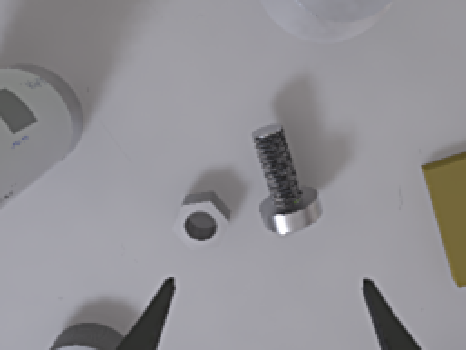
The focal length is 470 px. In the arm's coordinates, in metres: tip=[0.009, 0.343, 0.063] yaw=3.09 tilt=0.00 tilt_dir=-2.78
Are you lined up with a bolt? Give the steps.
Bolt: pixel (283, 185)
Where the gripper would land: (267, 158)
Error right in the picture ~ 0.009 m
Error up in the picture ~ -0.014 m
Picture right, in the arm's axes = (cos(yaw), sin(yaw)) = (cos(3.09), sin(3.09)) = (-0.999, 0.052)
Picture up, in the arm's axes = (-sin(yaw), cos(yaw)) = (-0.052, -0.999)
Move = error right * picture right + error up * picture up = 0.009 * (-0.999, 0.052) + (-0.014) * (-0.052, -0.999) = (-0.008, 0.014) m
Target = tip + move = (0.009, 0.343) + (-0.008, 0.014) = (0.001, 0.357) m
Length of the move = sqrt((-0.008)**2 + 0.014**2) = 0.016 m
Lined up (within 0.02 m)? 0.016 < 0.02, so yes
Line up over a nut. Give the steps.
Nut: pixel (196, 233)
Where the gripper would land: (267, 158)
Error right in the picture ~ -0.037 m
Error up in the picture ~ -0.047 m
Picture right, in the arm's axes = (cos(yaw), sin(yaw)) = (cos(3.09), sin(3.09)) = (-0.999, 0.052)
Picture up, in the arm's axes = (-sin(yaw), cos(yaw)) = (-0.052, -0.999)
Move = error right * picture right + error up * picture up = -0.037 * (-0.999, 0.052) + (-0.047) * (-0.052, -0.999) = (0.039, 0.045) m
Target = tip + move = (0.009, 0.343) + (0.039, 0.045) = (0.048, 0.388) m
Length of the move = sqrt(0.039**2 + 0.045**2) = 0.060 m
Lined up before the move (within 0.02 m)? 0.060 >= 0.02, so no
